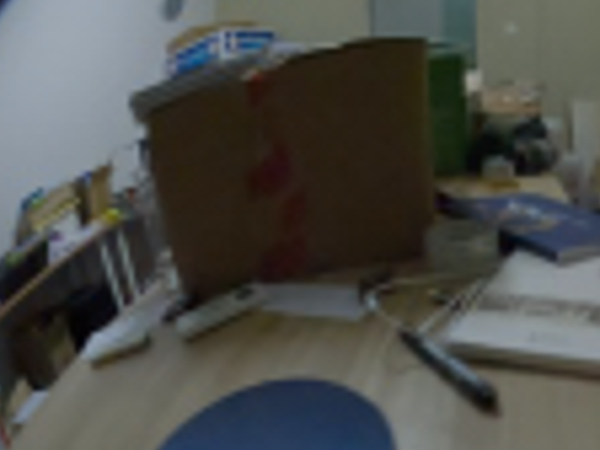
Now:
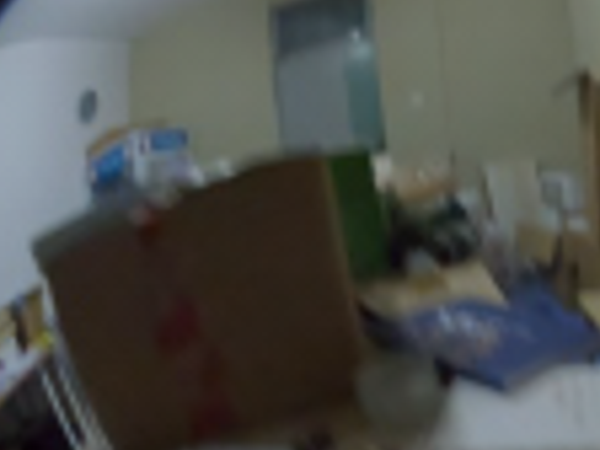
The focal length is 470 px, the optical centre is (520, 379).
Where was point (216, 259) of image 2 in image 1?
[317, 116]
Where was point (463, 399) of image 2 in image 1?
[519, 262]
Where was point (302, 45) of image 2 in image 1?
out of view
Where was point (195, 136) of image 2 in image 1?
[283, 39]
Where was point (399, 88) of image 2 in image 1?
[494, 16]
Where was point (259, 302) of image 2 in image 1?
[350, 157]
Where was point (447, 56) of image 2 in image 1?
out of view
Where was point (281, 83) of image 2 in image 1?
out of view
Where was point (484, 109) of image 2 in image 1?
[577, 47]
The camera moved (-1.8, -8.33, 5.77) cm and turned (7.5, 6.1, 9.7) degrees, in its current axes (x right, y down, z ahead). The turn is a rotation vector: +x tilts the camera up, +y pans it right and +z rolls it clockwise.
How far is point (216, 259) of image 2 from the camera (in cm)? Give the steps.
In image 1: (317, 116)
Lens distortion: too large to triangulate
Depth ≈ 42.5 cm
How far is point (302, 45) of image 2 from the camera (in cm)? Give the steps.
In image 1: out of view, so can't triangulate
Depth ≈ 270.2 cm
